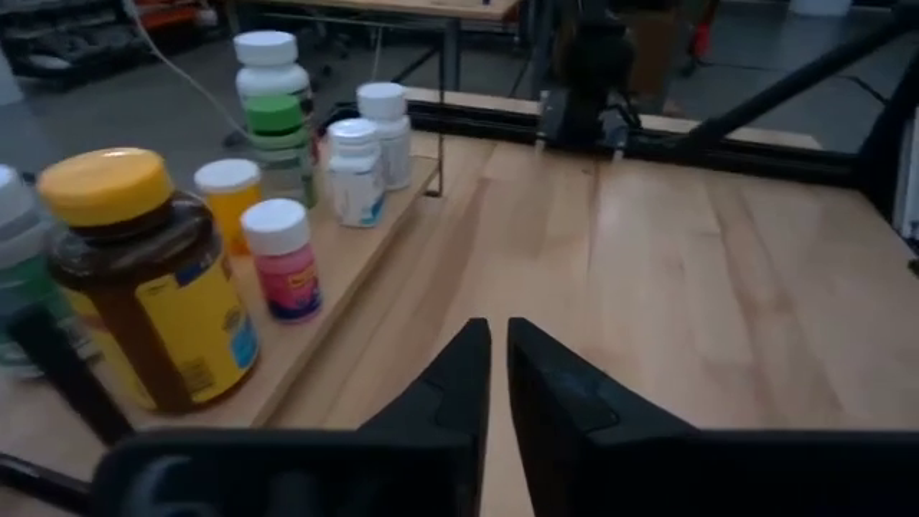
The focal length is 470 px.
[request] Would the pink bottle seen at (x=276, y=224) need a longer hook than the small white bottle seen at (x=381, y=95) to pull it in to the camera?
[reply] no
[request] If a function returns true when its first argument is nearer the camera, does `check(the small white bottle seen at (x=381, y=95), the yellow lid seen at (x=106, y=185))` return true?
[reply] no
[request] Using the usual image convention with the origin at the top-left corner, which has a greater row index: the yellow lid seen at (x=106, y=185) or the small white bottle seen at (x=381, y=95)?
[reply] the yellow lid
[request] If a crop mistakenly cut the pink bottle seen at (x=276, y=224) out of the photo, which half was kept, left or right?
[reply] right
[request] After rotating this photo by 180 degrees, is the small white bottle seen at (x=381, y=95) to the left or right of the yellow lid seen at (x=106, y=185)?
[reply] left
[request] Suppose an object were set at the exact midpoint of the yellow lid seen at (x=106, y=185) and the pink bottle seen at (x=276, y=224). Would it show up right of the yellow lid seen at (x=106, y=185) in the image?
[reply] yes
